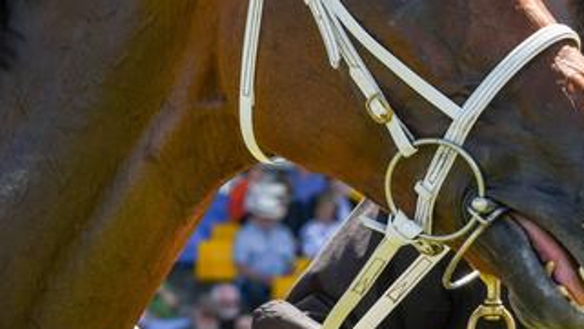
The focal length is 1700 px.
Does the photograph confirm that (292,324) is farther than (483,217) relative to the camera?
Yes

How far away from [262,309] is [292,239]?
934cm

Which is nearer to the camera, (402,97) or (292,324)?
(402,97)

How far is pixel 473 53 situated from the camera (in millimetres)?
2674

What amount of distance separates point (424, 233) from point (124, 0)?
671mm

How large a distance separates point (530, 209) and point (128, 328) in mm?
772

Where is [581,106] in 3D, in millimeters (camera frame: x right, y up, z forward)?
(447, 89, 2612)

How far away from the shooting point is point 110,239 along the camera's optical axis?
2.92 meters

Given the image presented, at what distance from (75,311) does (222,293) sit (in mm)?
9041

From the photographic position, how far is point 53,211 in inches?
114

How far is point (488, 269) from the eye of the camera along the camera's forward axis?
8.89ft

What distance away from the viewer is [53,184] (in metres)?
2.89

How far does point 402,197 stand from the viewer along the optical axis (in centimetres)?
277

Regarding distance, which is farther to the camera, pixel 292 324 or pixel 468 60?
pixel 292 324

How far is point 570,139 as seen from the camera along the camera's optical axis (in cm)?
259

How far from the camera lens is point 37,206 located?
288 centimetres

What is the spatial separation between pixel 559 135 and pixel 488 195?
0.50ft

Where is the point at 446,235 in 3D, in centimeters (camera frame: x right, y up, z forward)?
(25, -11, 271)

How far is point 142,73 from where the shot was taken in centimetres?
295

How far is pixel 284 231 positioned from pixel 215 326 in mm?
1389

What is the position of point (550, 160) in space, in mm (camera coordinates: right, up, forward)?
(397, 5, 2607)
